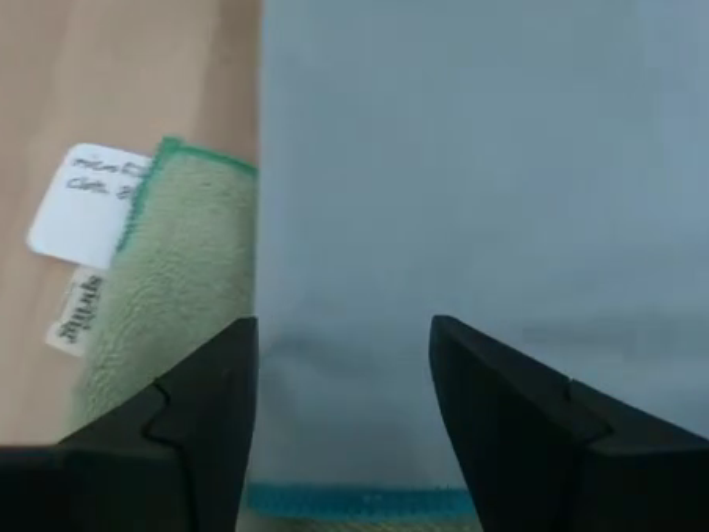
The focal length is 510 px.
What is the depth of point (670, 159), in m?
0.137
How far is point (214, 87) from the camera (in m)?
0.151
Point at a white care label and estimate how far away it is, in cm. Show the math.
Location: (85, 207)
Edge pixels: (64, 260), (109, 147)
Span in the image = √((109 − 64)² + (260 − 147)²) = 122 px
Physical span ≈ 3.5 cm
Distance from the camera = focal length × physical span ÷ span in the image = 510 × 3.5 ÷ 122 = 14.6 cm
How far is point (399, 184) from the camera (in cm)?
13.9
